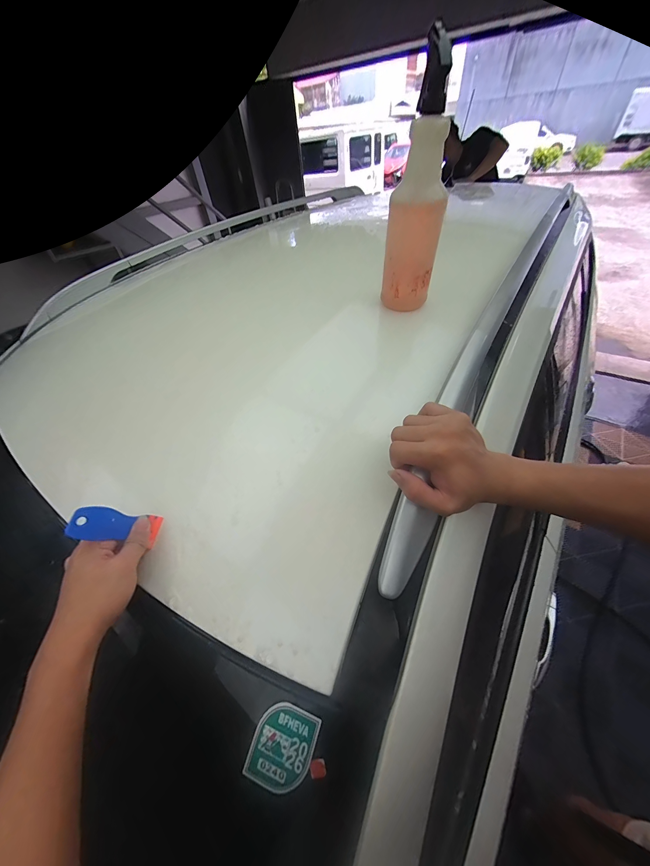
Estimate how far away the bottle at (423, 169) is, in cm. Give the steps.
Edge pixels: (448, 35), (389, 310)
Physical size parallel to the image plane ≈ 42.8 cm
Size in pixels = √((448 - 389)² + (310 - 35)²) = 281 px
Focal length ≈ 290 px
Distance from the camera = focal length × physical size / size in pixels = 290 × 42.8 / 281 = 44.2 cm
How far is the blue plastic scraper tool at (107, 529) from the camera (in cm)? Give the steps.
Edge pixels: (68, 522), (159, 530)
Physical size parallel to the image plane ≈ 10.6 cm
Size in pixels = √((159 - 68)² + (530 - 522)²) = 91 px
Distance from the camera = focal length × physical size / size in pixels = 290 × 10.6 / 91 = 33.8 cm
